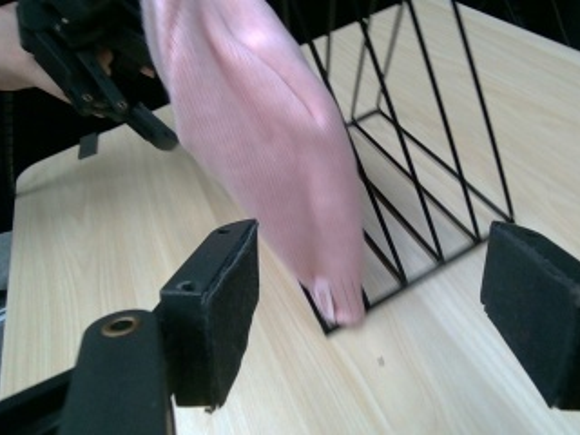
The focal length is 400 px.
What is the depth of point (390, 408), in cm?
22.7
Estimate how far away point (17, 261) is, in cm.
36.8
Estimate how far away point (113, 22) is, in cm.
30.5
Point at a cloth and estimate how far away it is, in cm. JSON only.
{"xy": [260, 125], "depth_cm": 18.1}
